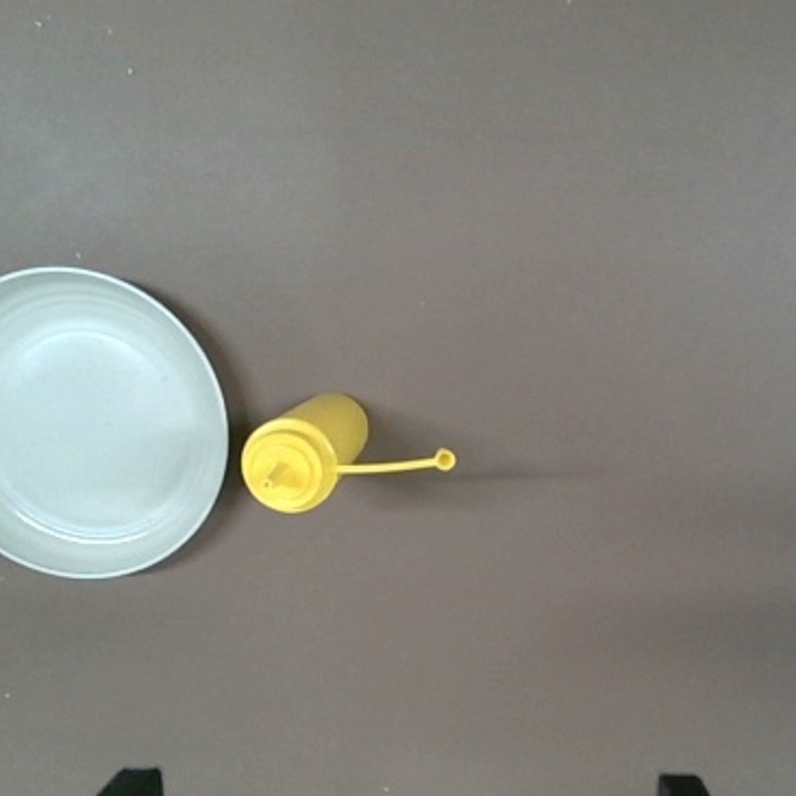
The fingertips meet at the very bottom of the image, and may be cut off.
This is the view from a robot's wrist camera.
**Question:** Robot, how far forward along the gripper's pointing direction is the yellow squeeze bottle near 301,451 from your fingertips?
**Answer:** 0.247 metres

**Question:** how much do i slide the jaws over and up or down so they're lined up on the yellow squeeze bottle near 301,451
**Answer:** left 0.069 metres; up 0.048 metres

